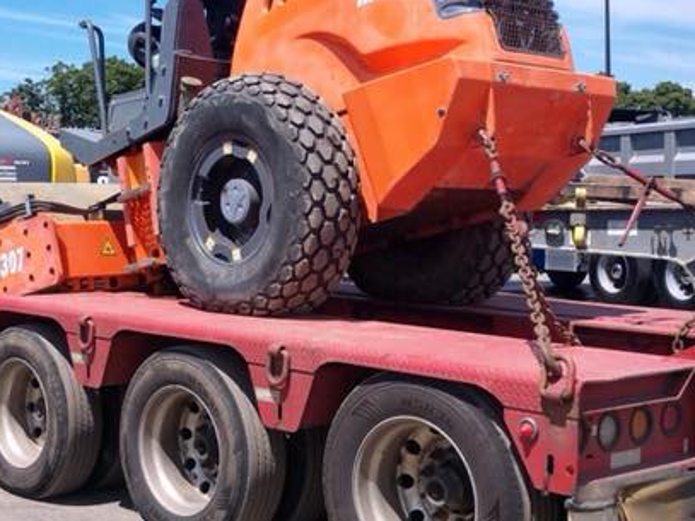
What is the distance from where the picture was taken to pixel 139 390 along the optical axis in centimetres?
597

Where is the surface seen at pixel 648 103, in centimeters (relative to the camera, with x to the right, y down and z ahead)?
(1100, -583, 4856)

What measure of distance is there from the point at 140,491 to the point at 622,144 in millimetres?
12094

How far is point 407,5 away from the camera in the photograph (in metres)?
5.65

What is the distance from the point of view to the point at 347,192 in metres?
5.70

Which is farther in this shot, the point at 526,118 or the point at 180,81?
the point at 180,81

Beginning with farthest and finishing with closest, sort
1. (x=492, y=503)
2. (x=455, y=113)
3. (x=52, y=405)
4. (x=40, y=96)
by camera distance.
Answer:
(x=40, y=96), (x=52, y=405), (x=455, y=113), (x=492, y=503)

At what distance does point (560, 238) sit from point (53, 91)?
28.3 meters

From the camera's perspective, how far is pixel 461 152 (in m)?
5.57

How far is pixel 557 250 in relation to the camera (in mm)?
14979

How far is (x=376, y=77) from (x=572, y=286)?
1040 centimetres

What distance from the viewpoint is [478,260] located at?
23.1ft

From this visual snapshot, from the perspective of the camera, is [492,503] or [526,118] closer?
[492,503]

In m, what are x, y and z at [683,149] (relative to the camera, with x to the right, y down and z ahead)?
(4.08, -1.36, 16.13)

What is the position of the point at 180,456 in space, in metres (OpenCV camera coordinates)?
(-0.81, 0.95, 6.05)

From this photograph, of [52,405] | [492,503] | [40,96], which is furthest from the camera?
[40,96]

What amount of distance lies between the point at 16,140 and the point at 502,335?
422 cm

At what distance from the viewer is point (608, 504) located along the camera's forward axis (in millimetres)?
4387

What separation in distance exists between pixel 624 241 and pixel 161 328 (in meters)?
8.42

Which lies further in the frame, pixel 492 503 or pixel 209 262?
pixel 209 262

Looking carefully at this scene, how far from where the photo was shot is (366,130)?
5.73 metres

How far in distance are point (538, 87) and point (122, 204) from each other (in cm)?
264

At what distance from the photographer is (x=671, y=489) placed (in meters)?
4.59
